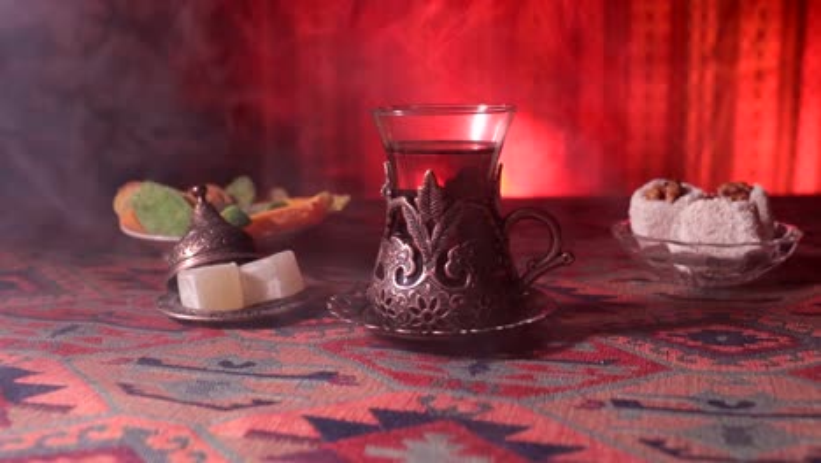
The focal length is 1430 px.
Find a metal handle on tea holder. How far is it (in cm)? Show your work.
Location: (553, 244)
Opposite edges: (528, 207), (546, 270)
Span in pixels = sqrt((546 - 528)**2 + (270 - 207)**2) = 66 px
Actual span ~ 3.2 cm
Depth = focal length * actual span / span in pixels = 1430 * 3.2 / 66 = 69.3 cm
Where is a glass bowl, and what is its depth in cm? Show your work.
Location: (709, 256)
Opposite edges: (621, 246), (788, 256)
Span in pixels = sqrt((788 - 621)**2 + (256 - 246)**2) = 167 px
Actual span ~ 9.3 cm
Depth = focal length * actual span / span in pixels = 1430 * 9.3 / 167 = 79.6 cm
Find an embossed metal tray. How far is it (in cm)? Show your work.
Location: (372, 321)
Opposite edges: (328, 309), (555, 311)
Span in pixels = sqrt((555 - 328)**2 + (311 - 309)**2) = 227 px
Actual span ~ 11.3 cm
Depth = focal length * actual span / span in pixels = 1430 * 11.3 / 227 = 71.2 cm
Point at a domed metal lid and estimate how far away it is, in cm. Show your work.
Location: (209, 239)
Opposite edges: (167, 258), (237, 227)
Span in pixels = sqrt((237 - 167)**2 + (258 - 227)**2) = 77 px
Actual span ~ 4.1 cm
Depth = focal length * actual span / span in pixels = 1430 * 4.1 / 77 = 76.1 cm
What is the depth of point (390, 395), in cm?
63.2
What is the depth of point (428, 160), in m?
0.676
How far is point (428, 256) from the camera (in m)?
0.682
